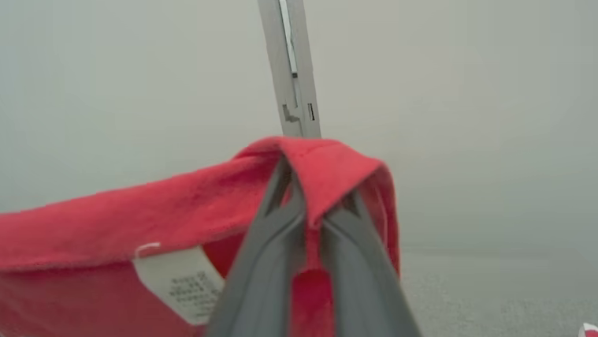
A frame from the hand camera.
Is point x=473, y=237 or is point x=41, y=196 the farther one from the camera?
1. point x=473, y=237 2. point x=41, y=196
2
Is point x=377, y=39 or is point x=65, y=30 the farther one from the camera?
1. point x=65, y=30 2. point x=377, y=39
1
Is point x=13, y=121 or is point x=368, y=31 the farther one from the camera?
1. point x=368, y=31 2. point x=13, y=121
2
Give the 3D distance separating point x=368, y=31 and point x=473, y=237.
1. 43.1 inches 2. 18.0 inches 3. 27.8 inches
2
Next, the distance between point x=13, y=121 and point x=377, y=39.
1. 36.5 inches 2. 155.4 inches 3. 75.4 inches
1
Distance of point x=293, y=96 from the lens?
1. 29.7 inches 2. 44.1 inches
1
How far do you reckon point x=293, y=96 is from point x=41, y=196?
1. 52.3 inches 2. 31.2 inches
2
